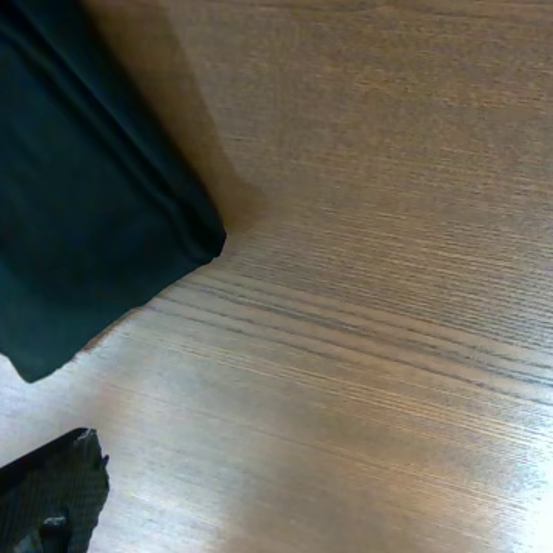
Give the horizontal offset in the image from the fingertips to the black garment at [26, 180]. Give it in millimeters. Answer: 178 mm left.
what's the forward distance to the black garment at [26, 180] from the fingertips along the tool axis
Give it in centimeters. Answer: 20.7 cm.
